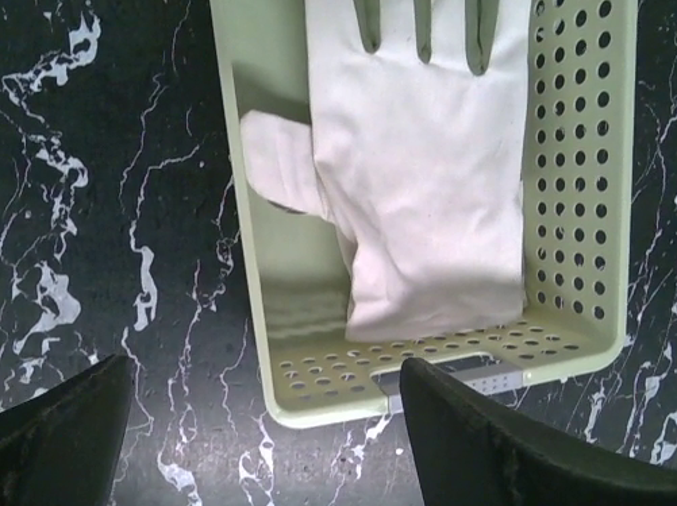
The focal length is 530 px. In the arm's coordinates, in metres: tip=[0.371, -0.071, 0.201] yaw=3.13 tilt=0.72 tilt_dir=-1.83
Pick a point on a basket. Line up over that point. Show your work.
Basket: pixel (324, 378)
Spot straight below the gripper: (204, 279)
Offset right in the picture ≈ 0.063 m
Offset up in the picture ≈ -0.051 m
Picture right, in the arm's axes = (cos(yaw), sin(yaw)) = (cos(3.13), sin(3.13)) = (-1.000, 0.012)
Picture up, in the arm's axes = (-sin(yaw), cos(yaw)) = (-0.012, -1.000)
Move = offset right * picture right + offset up * picture up = 0.063 * (-1.000, 0.012) + (-0.051) * (-0.012, -1.000) = (-0.062, 0.052) m
Target = tip + move = (0.371, -0.071) + (-0.062, 0.052) = (0.309, -0.019) m
Distance to move = sqrt((-0.062)^2 + 0.052^2) = 0.081 m
Lined up before the move (within 0.02 m)? 0.081 >= 0.02, so no
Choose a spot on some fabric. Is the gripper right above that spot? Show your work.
Fabric: pixel (406, 158)
Spot straight below the gripper: (204, 279)
Offset right in the picture ≈ 0.120 m
Offset up in the picture ≈ 0.074 m
Picture right, in the arm's axes = (cos(yaw), sin(yaw)) = (cos(3.13), sin(3.13)) = (-1.000, 0.012)
Picture up, in the arm's axes = (-sin(yaw), cos(yaw)) = (-0.012, -1.000)
Move = offset right * picture right + offset up * picture up = 0.120 * (-1.000, 0.012) + 0.074 * (-0.012, -1.000) = (-0.121, -0.073) m
Target = tip + move = (0.371, -0.071) + (-0.121, -0.073) = (0.250, -0.144) m
Distance to move = sqrt((-0.121)^2 + (-0.073)^2) = 0.141 m
Lined up (within 0.02 m)? 0.141 >= 0.02, so no
